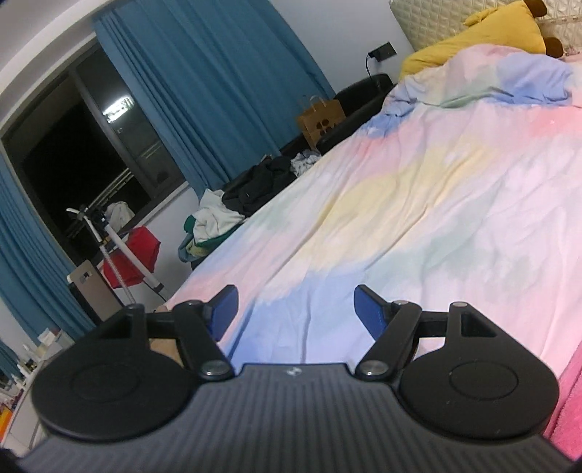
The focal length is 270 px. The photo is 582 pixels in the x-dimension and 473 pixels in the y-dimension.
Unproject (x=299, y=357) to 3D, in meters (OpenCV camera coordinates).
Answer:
(0.004, 0.146, 0.279)

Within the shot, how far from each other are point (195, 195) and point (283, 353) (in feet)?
5.696

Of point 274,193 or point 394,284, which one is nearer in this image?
point 394,284

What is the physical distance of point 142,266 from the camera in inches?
45.86

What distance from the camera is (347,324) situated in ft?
0.930

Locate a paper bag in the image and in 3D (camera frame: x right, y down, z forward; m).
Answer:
(320, 120), at (0.170, -0.738, 1.773)

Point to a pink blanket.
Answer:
[567,407]

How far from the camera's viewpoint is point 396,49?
1311 millimetres

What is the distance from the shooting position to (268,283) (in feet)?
1.483

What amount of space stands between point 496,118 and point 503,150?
0.147 meters

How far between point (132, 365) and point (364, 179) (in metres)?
0.570

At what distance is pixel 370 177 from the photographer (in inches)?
22.20

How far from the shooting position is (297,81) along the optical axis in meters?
1.965

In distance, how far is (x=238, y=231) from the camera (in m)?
0.735

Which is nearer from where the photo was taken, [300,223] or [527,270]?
[527,270]

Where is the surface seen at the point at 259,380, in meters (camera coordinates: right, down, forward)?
(-0.008, 0.034, 0.053)

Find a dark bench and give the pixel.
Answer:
(359, 106)

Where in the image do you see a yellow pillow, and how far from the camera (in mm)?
(483, 32), 624 mm

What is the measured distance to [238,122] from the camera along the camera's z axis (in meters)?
1.827

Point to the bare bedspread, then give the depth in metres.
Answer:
[418, 203], 0.383 metres

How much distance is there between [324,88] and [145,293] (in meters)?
2.106

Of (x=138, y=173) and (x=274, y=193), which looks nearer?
(x=274, y=193)
